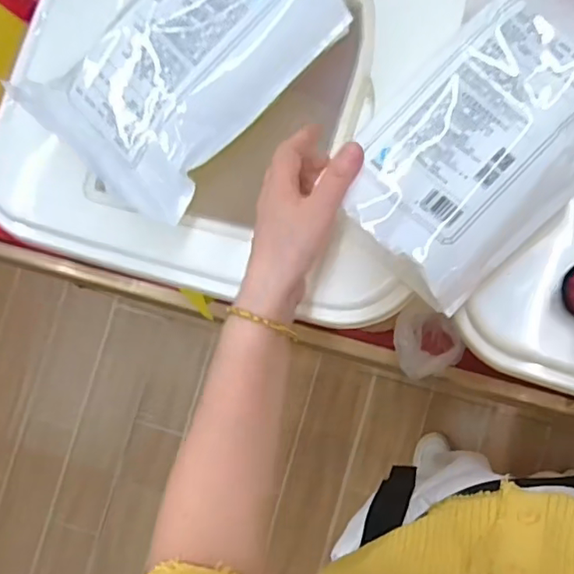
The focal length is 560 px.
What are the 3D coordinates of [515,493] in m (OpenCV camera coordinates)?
(0.164, 0.147, 0.365)

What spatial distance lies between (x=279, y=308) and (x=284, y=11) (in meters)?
0.233

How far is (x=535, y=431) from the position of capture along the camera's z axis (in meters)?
1.257

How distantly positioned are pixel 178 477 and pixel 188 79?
0.304 meters

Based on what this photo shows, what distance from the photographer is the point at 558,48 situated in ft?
1.366

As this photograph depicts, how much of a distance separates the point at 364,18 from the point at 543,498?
435 millimetres

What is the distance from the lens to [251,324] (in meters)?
0.390

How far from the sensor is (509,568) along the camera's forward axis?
0.304m

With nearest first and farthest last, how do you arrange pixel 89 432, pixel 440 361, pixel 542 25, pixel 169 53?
1. pixel 542 25
2. pixel 169 53
3. pixel 440 361
4. pixel 89 432

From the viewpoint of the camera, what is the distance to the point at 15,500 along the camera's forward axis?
166.2 cm

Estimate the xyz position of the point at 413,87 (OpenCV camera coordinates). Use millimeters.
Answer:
(100, -148, 445)

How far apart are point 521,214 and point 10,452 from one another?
167.0 cm

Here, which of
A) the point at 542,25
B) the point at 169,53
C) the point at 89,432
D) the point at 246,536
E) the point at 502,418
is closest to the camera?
the point at 246,536

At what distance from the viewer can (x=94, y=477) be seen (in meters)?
1.620

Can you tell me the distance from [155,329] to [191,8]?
4.066 feet

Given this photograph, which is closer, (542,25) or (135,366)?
(542,25)

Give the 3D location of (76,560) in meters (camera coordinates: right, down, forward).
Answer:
(-0.563, 0.758, 1.585)

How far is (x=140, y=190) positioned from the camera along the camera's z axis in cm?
51.0

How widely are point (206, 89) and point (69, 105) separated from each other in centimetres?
12.7

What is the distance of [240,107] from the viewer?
49.8 centimetres

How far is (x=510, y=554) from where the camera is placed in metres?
0.318

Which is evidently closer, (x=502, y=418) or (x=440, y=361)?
(x=440, y=361)

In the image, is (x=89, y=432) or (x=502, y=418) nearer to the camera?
(x=502, y=418)
